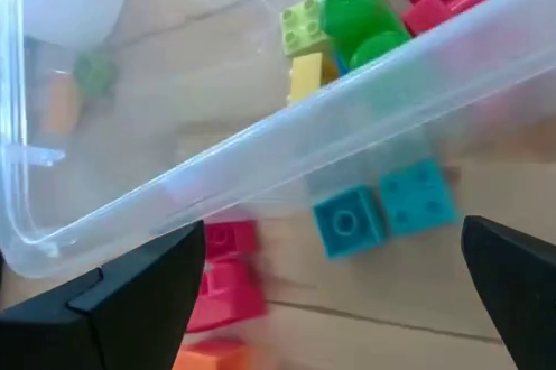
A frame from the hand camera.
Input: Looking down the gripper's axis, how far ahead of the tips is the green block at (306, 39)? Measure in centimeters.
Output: approximately 13.3 centimeters
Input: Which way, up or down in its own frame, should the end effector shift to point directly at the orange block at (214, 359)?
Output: down
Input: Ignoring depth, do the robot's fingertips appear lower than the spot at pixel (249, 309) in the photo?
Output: no
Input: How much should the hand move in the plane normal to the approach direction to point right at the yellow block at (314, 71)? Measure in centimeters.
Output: left: 0.8 centimeters and up: 4.0 centimeters
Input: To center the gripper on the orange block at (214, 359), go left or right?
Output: left
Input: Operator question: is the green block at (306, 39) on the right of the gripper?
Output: no
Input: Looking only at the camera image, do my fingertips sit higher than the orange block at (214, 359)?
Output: yes
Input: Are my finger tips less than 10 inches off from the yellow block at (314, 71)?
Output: yes
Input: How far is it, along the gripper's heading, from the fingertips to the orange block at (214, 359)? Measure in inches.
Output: approximately 2.9 inches
